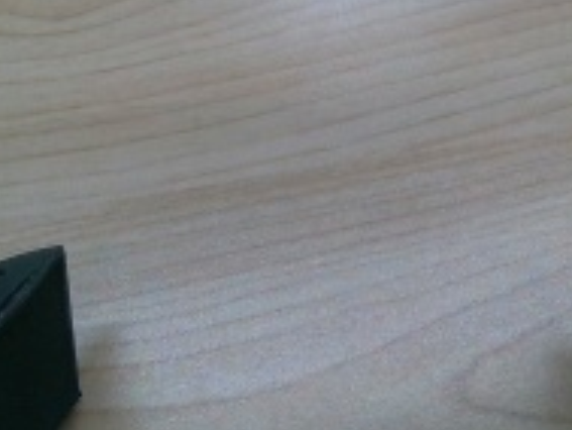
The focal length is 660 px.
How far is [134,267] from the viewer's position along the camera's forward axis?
4.41 inches

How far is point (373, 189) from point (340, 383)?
36mm

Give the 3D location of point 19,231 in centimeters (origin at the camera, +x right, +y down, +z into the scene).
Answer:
(-4.7, 0.3, 11.6)

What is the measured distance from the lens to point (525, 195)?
4.67 inches

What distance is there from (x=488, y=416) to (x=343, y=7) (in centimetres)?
8.8

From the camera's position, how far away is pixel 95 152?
0.406 ft

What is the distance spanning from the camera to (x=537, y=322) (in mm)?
106

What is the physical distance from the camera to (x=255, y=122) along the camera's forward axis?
0.417 ft

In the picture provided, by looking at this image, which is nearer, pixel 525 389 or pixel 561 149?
pixel 525 389

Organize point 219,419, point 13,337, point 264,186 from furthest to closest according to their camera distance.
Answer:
point 264,186
point 219,419
point 13,337

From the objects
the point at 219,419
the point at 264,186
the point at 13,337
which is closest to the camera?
the point at 13,337

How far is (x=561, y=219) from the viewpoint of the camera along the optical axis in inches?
4.57

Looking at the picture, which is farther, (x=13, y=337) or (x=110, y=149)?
(x=110, y=149)

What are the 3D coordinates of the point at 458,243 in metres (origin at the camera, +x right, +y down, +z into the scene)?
(0.030, 0.005, 0.114)

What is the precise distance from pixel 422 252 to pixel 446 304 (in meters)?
0.01

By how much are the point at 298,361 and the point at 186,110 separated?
54 mm

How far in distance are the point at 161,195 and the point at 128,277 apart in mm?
17

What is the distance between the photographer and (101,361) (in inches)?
4.09

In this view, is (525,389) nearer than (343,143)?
Yes

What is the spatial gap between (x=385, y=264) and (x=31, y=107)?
0.246 ft

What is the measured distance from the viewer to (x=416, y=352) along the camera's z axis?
0.341ft

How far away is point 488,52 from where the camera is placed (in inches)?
5.33

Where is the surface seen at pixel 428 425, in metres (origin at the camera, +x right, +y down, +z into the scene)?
(0.022, 0.032, 0.098)
